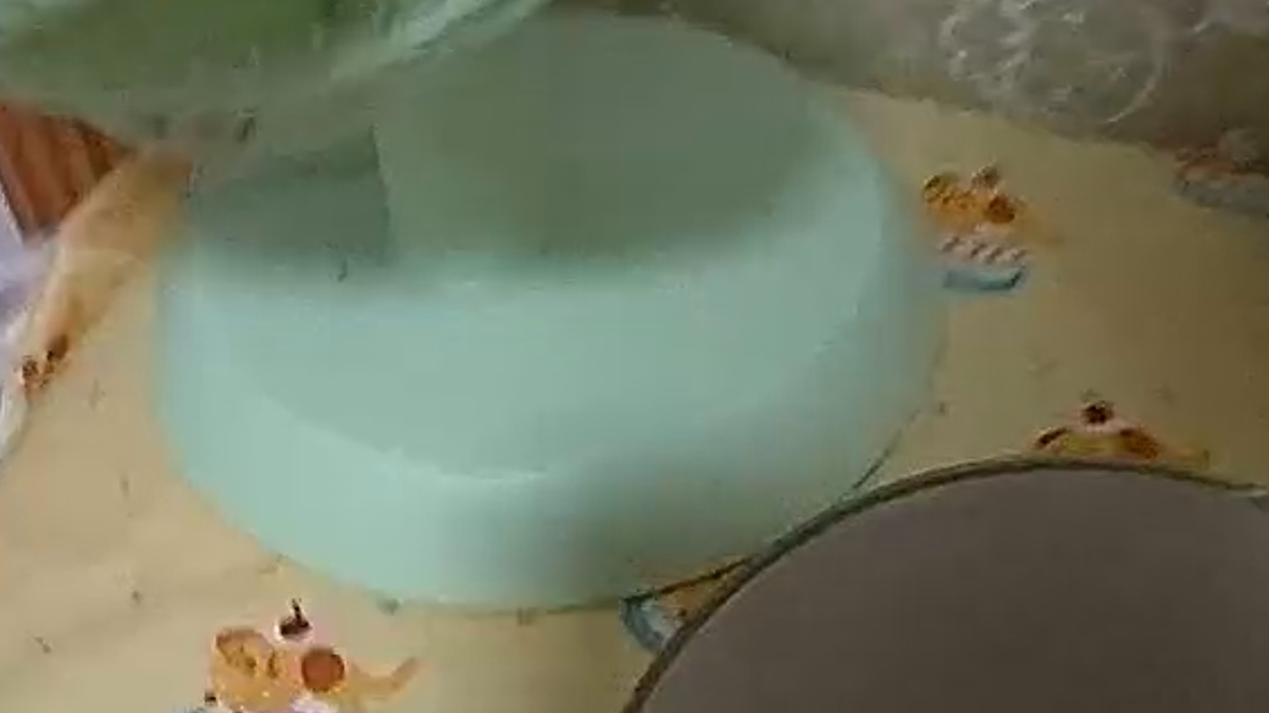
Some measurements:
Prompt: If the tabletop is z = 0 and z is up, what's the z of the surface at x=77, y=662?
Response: Its height is 0.0 centimeters.

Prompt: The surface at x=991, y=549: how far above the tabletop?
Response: Its height is 6.2 centimeters.

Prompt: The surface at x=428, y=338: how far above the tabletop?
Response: Its height is 1.8 centimeters.

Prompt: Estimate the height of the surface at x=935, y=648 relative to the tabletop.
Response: It's 5.5 centimeters up.

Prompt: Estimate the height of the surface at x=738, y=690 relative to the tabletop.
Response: It's 6.1 centimeters up.

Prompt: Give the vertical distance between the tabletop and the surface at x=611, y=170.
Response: Its height is 2.1 centimeters.

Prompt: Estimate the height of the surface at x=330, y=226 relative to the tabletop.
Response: It's 2.0 centimeters up.

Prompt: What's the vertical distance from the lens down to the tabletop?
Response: It's 20.9 centimeters up.

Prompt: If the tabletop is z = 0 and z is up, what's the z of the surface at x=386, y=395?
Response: It's 1.6 centimeters up.

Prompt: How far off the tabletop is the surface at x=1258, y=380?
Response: Its height is 0.0 centimeters.

